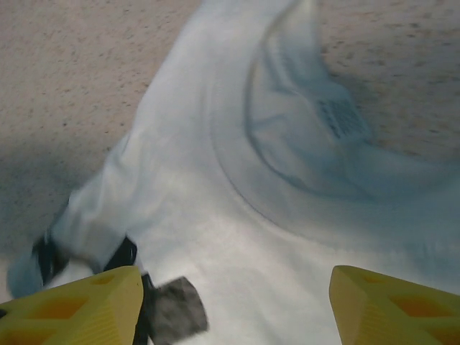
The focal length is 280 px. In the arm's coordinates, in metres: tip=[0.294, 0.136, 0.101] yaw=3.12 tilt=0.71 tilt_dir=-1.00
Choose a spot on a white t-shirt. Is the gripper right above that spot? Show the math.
White t-shirt: at (246, 185)
Going straight down, the gripper lands at: (292, 247)
Error right in the picture ≈ -0.028 m
Error up in the picture ≈ 0.037 m
Picture right, in the arm's axes = (cos(yaw), sin(yaw)) = (cos(3.12), sin(3.12)) = (-1.000, 0.022)
Picture up, in the arm's axes = (-sin(yaw), cos(yaw)) = (-0.022, -1.000)
Move = error right × picture right + error up × picture up = -0.028 × (-1.000, 0.022) + 0.037 × (-0.022, -1.000) = (0.027, -0.038) m
Target = tip + move = (0.294, 0.136) + (0.027, -0.038) = (0.321, 0.098) m
Distance to move = √(0.027² + (-0.038)²) = 0.047 m
Lined up (within 0.02 m)? 0.047 ≥ 0.02, so no
